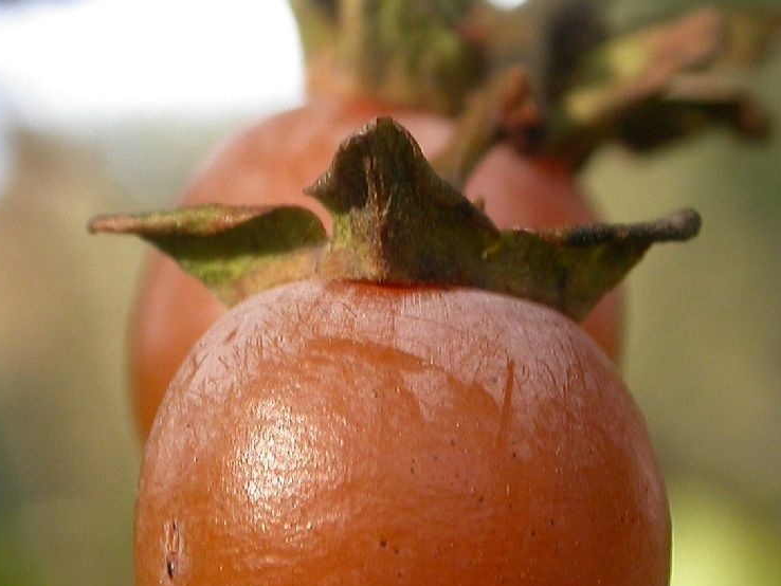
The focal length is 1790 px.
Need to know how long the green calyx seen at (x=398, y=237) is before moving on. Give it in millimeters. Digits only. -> 25
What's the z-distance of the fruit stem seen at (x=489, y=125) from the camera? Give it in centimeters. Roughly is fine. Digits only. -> 8
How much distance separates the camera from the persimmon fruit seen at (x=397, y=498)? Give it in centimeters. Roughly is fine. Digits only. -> 7
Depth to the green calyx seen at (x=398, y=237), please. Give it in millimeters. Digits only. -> 73
